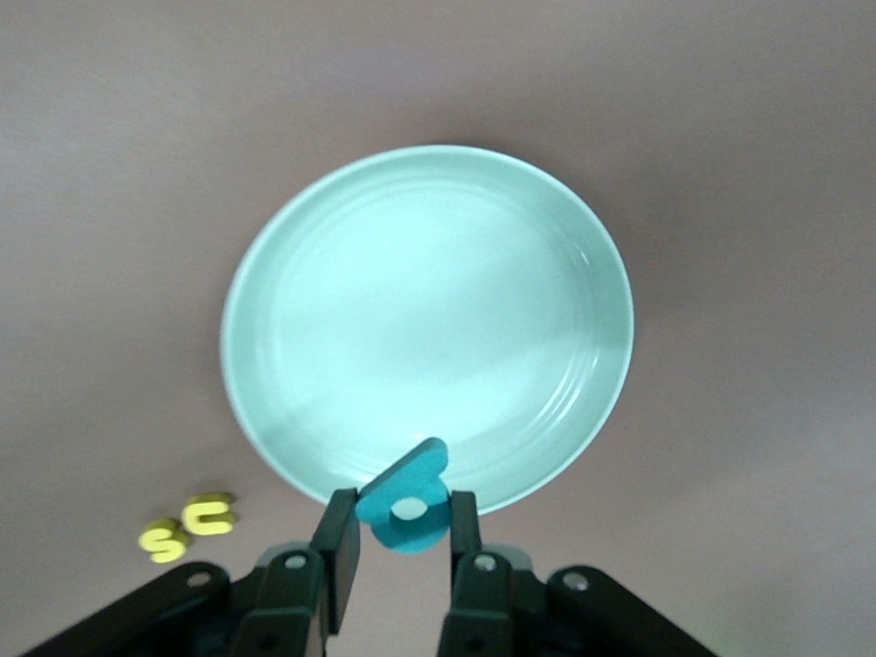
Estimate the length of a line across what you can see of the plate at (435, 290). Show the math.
Actual size ≈ 19.5 cm
Edge pixels: (224, 314), (631, 338)
Size in the image = √((631 - 224)² + (338 - 314)²) = 408 px
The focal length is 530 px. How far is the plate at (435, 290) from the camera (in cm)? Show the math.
Depth = focal length · actual size / size in the image = 530 · 19.5 / 408 = 25.3 cm
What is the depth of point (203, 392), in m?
0.28
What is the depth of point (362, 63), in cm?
22.8
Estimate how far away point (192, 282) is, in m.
0.25
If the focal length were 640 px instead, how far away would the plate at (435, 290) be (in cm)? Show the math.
Depth = focal length · actual size / size in the image = 640 · 19.5 / 408 = 30.6 cm
